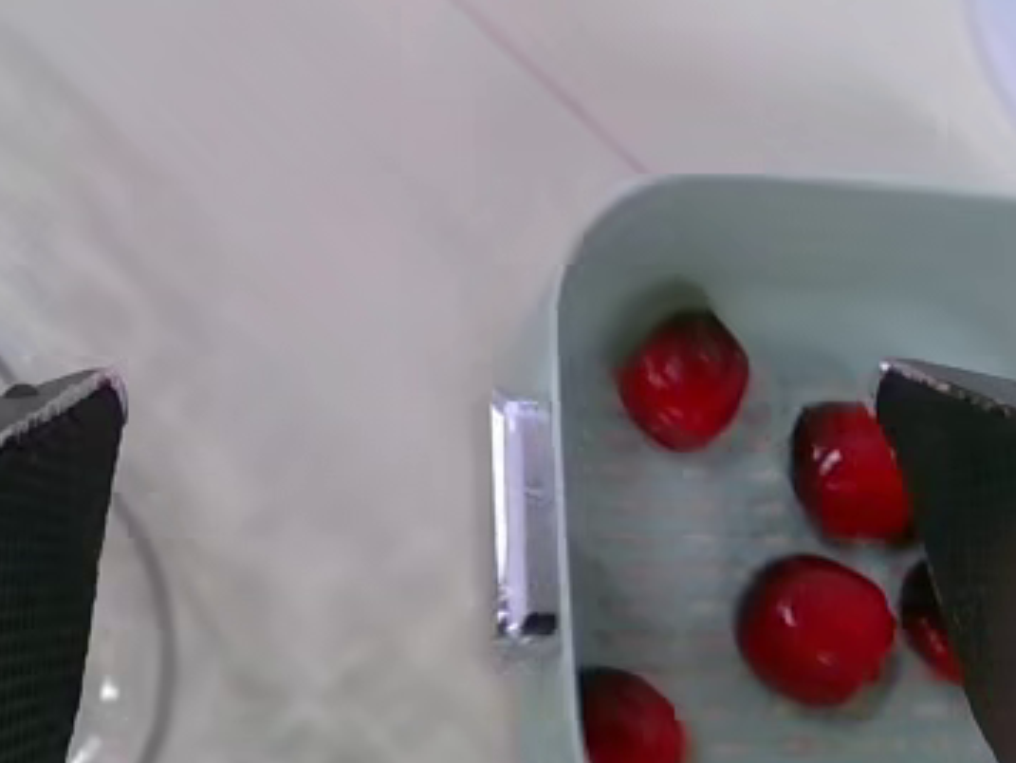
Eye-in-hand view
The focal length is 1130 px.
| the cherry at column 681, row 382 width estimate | 3.0 cm. |
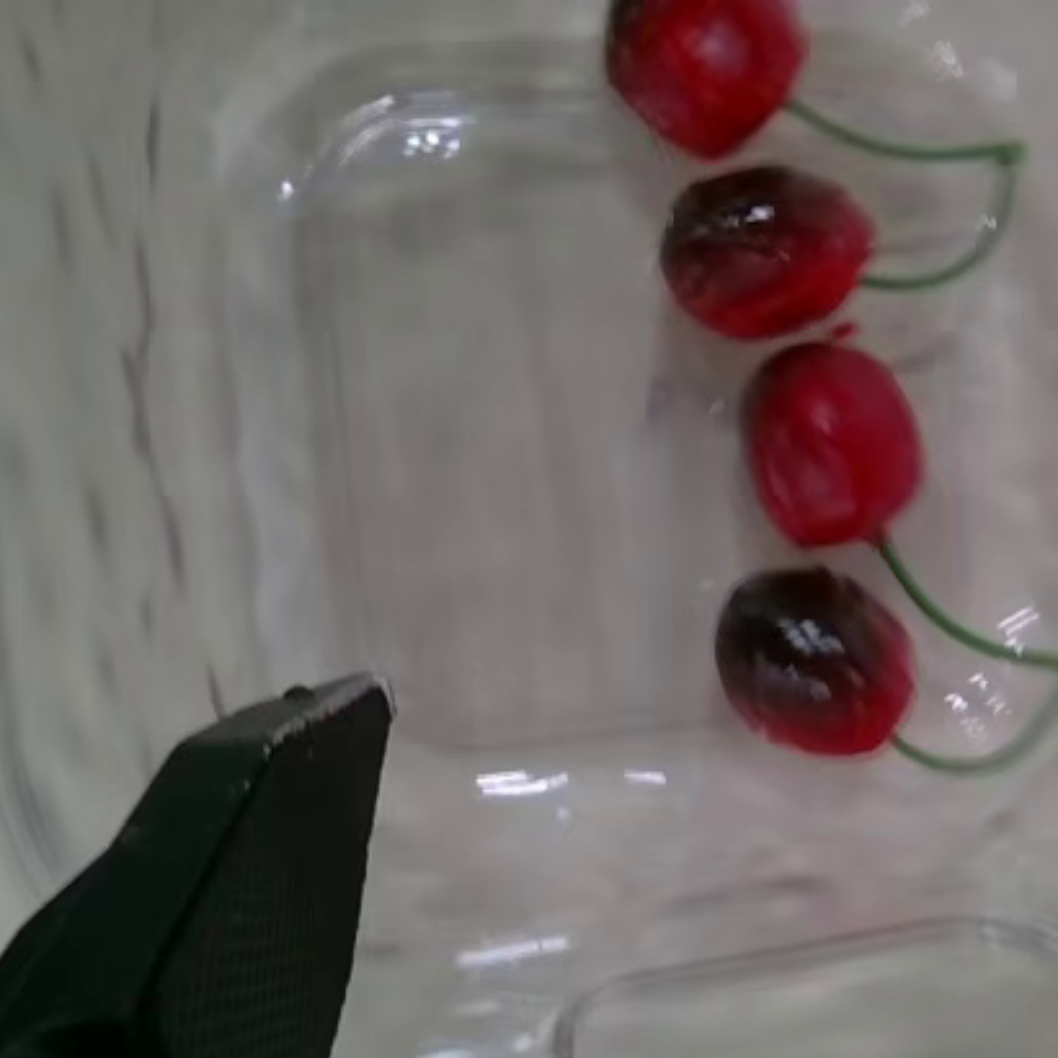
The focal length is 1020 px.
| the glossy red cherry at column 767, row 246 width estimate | 2.9 cm. |
